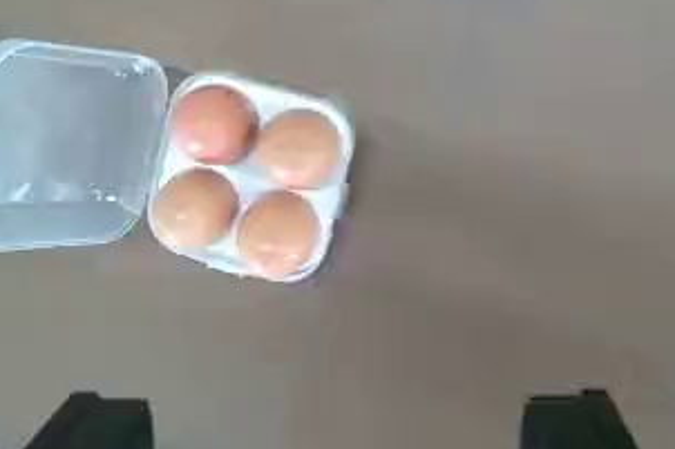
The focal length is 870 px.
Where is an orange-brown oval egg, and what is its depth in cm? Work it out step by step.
Location: (298, 146)
Edge pixels: (273, 120), (331, 178)
Size in the image = √((331 - 273)² + (178 - 120)²) = 82 px
True size ≈ 4.4 cm
Depth = focal length × true size / size in the image = 870 × 4.4 / 82 = 46.7 cm
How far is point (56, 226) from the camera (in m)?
0.440
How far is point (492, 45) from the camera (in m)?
0.480
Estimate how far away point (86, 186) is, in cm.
46.6
